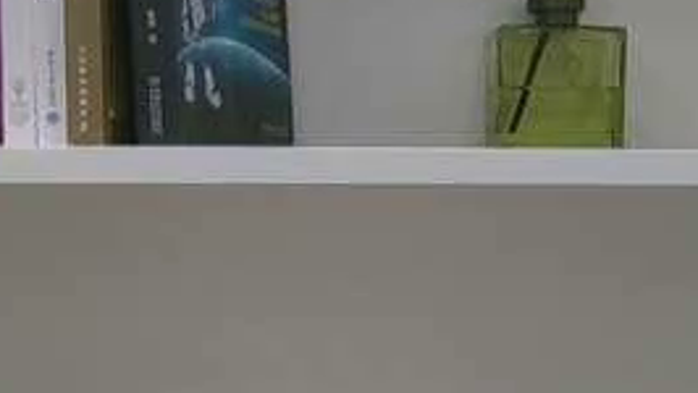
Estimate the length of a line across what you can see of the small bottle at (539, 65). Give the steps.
True size ~ 9.3 cm
Opposite edges: (492, 65), (625, 65)
Size in the image = 625 - 492 = 133 px
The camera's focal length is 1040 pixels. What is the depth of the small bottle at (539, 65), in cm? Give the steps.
Depth = focal length * true size / size in the image = 1040 * 9.3 / 133 = 72.7 cm
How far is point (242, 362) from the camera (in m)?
0.757
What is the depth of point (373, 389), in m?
0.767
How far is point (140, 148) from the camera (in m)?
0.499
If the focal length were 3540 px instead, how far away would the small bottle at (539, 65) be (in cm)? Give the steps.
Depth = focal length * true size / size in the image = 3540 * 9.3 / 133 = 247.5 cm
